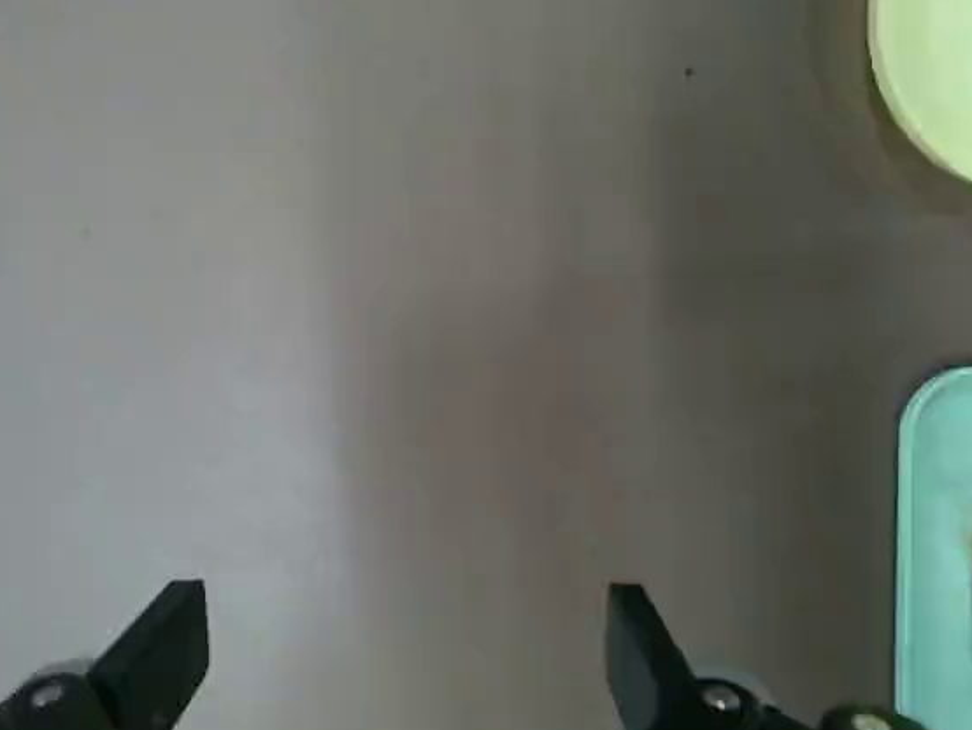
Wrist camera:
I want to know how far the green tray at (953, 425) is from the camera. The green tray sits about 35.2 cm away.
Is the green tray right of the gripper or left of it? That's right.
